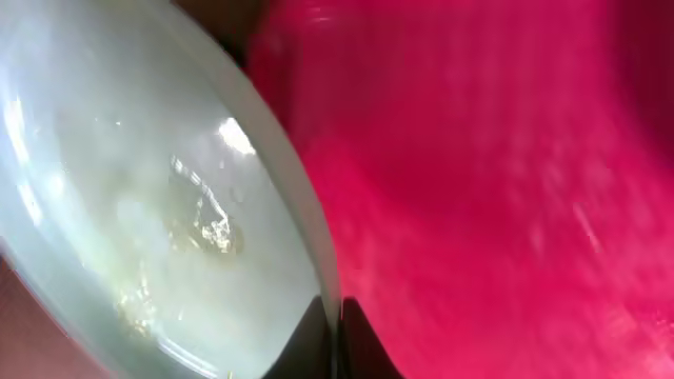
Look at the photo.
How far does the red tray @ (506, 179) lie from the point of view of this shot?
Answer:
about 18.8 centimeters
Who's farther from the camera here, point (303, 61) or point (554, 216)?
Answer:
point (303, 61)
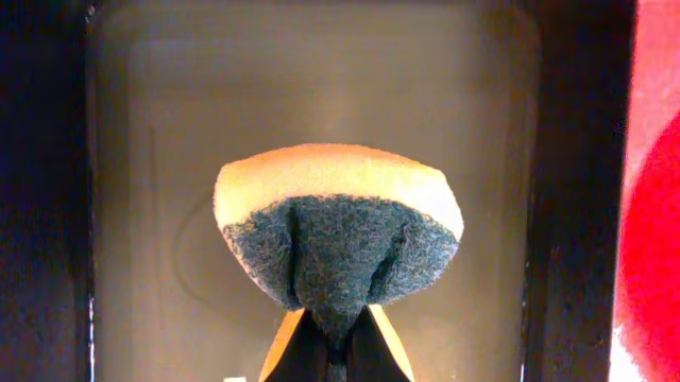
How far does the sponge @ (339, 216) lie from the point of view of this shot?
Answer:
about 6.8 centimeters
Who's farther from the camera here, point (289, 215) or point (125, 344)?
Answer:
point (125, 344)
